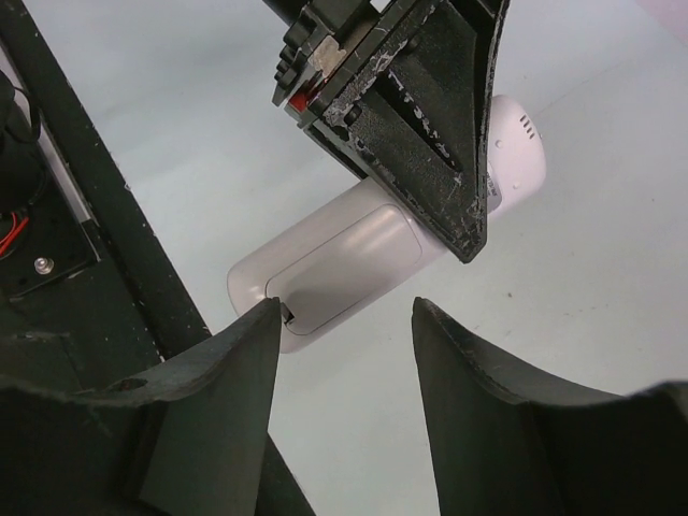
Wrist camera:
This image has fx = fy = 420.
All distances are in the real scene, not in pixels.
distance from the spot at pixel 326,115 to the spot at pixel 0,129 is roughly 31 cm
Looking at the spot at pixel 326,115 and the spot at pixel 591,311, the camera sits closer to the spot at pixel 326,115.
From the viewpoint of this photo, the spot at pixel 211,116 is 43 cm away.
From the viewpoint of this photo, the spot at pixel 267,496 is 32 cm away.
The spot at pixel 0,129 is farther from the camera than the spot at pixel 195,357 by 21 cm.
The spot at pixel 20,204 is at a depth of 35 cm.
